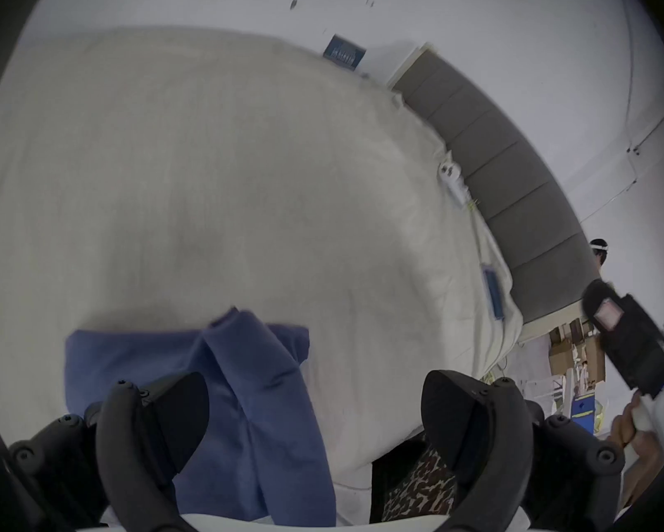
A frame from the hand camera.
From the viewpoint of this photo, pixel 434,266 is 0.410 m away.
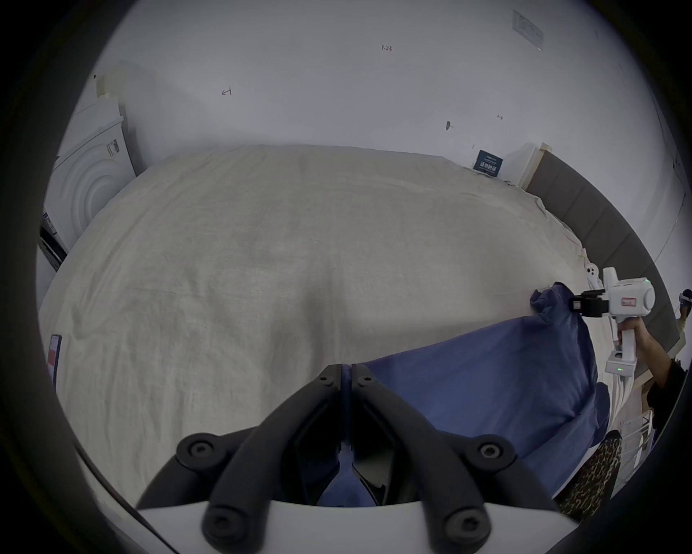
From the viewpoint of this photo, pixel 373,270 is 0.299 m away.
